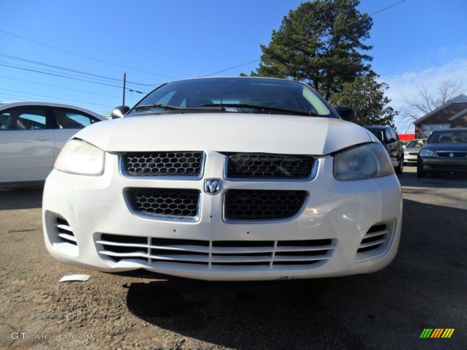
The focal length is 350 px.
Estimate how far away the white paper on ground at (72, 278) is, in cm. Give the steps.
Endpoints: (60, 278), (90, 277)
Actual size: about 20.5 cm
Size in the image = sqrt((90 - 60)^2 + (278 - 277)^2) = 30 px
Distance = focal length * actual size / size in the image = 350 * 20.5 / 30 = 239.2 cm
